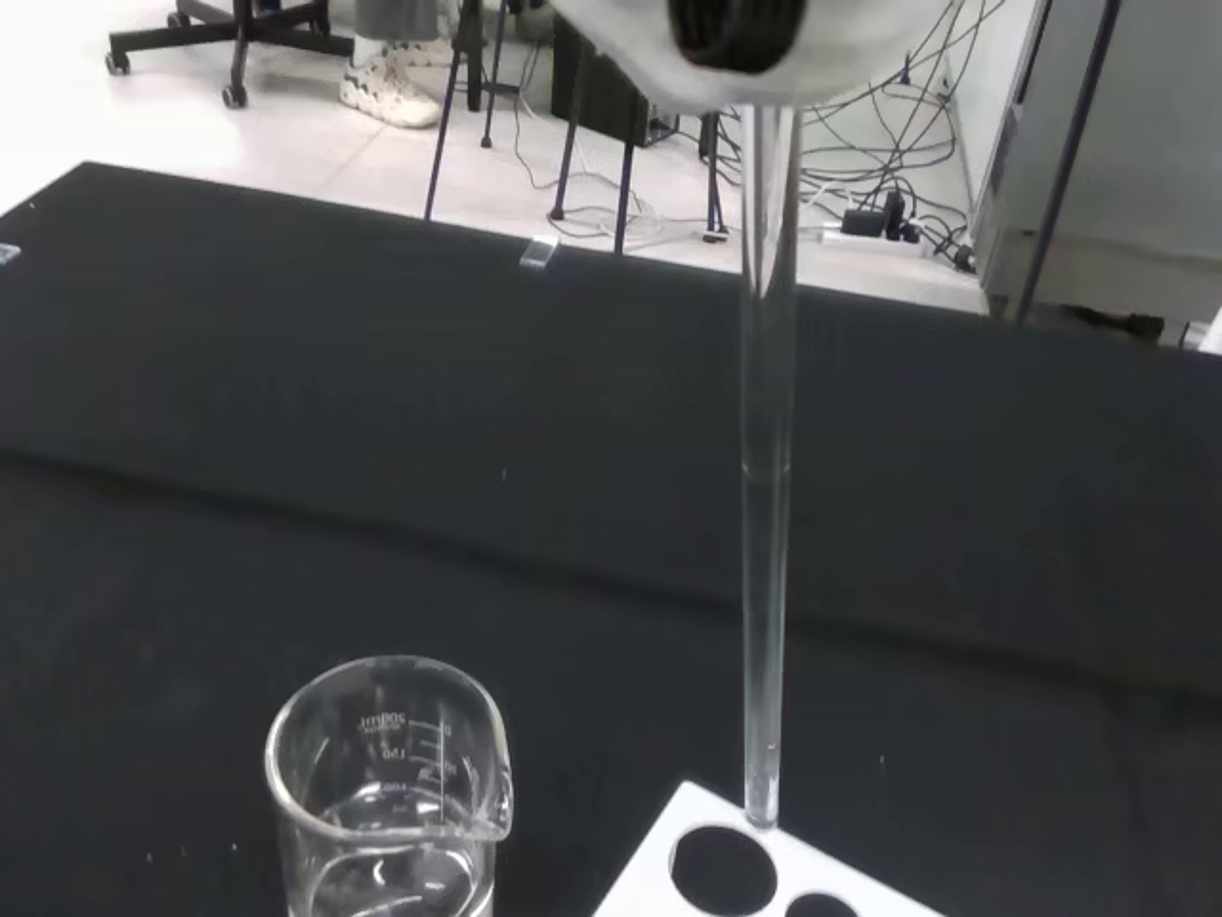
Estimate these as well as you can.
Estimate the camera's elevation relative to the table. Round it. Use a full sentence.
The camera is 37 cm above the table.
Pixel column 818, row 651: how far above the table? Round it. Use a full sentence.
Relative to the table, the height of pixel column 818, row 651 is 0 cm.
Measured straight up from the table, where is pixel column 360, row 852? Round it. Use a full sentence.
Pixel column 360, row 852 is 9 cm above the table.
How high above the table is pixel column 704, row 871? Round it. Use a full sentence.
Pixel column 704, row 871 is 9 cm above the table.
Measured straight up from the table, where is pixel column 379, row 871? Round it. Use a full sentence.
Measured up from the table, pixel column 379, row 871 is at 7 cm.
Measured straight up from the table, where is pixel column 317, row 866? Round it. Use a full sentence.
Measured up from the table, pixel column 317, row 866 is at 8 cm.
